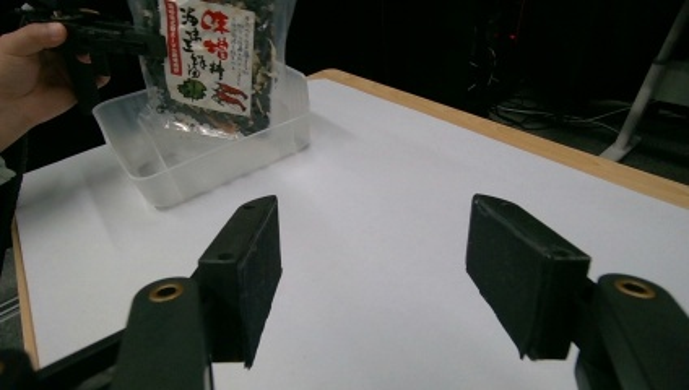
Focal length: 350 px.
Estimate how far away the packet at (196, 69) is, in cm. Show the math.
Physical span: about 16.3 cm
Endpoints: (142, 69), (283, 69)
Span in the image = 283 - 142 = 141 px
Depth = focal length * physical span / span in the image = 350 * 16.3 / 141 = 40.5 cm
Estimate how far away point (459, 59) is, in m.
1.56
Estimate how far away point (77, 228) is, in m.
0.39
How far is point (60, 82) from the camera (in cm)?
40.5
